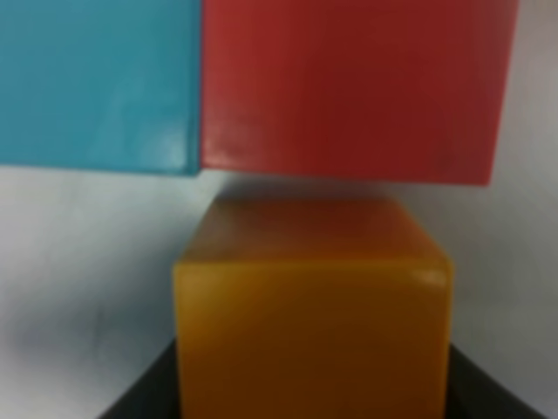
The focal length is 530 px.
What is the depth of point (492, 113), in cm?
8.4
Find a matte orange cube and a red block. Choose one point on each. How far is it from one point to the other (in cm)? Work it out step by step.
Matte orange cube: pixel (312, 305), depth ≈ 8.8 cm
Red block: pixel (353, 89), depth ≈ 8.4 cm
Difference in the image plane ≈ 3.5 cm
Depth difference = 8.8 - 8.4 = 0.4 cm
Distance = √(difference in the image plane² + depth difference²) = √(3.5² + 0.4²) = 3.5 cm
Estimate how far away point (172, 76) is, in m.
0.081
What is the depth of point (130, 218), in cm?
12.0
